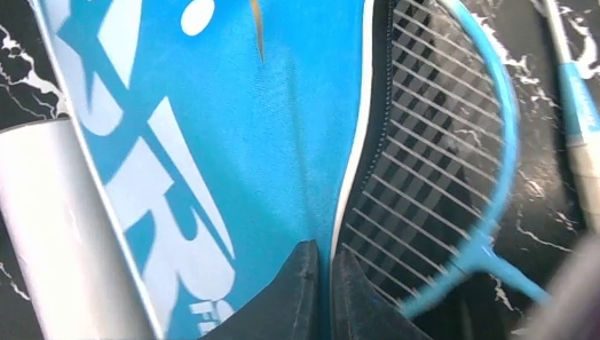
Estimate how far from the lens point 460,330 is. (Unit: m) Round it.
0.32 m
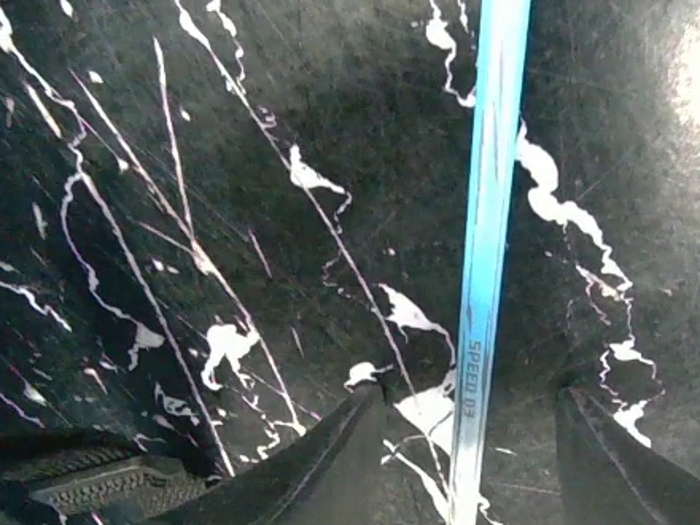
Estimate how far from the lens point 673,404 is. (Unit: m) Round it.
0.14 m
